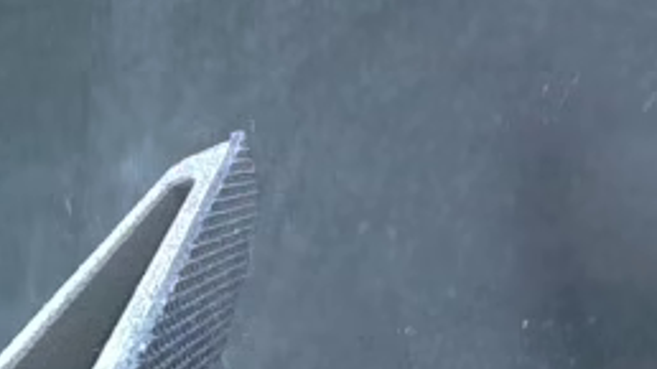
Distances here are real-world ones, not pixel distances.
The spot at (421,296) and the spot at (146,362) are 114 millimetres apart.
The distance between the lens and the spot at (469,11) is 229 millimetres.
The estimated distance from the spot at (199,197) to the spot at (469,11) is 133 millimetres.
